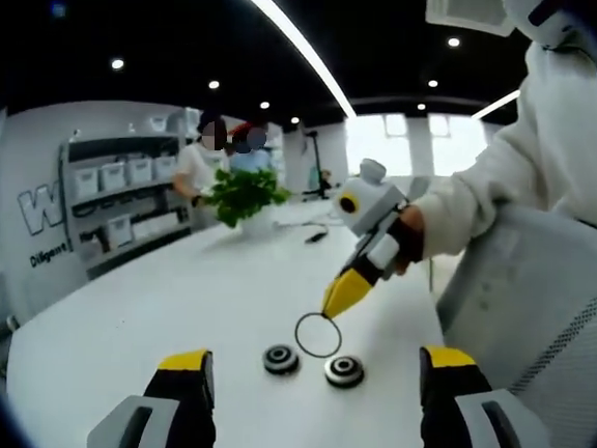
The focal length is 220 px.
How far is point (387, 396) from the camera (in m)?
0.182
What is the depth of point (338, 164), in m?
5.079
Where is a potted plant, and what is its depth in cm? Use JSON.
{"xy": [243, 196], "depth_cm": 80.0}
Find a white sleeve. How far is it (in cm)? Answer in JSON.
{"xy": [457, 207], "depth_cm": 24.7}
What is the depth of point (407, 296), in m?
0.360
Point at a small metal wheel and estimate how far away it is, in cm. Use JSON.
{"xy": [280, 358], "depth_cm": 23.2}
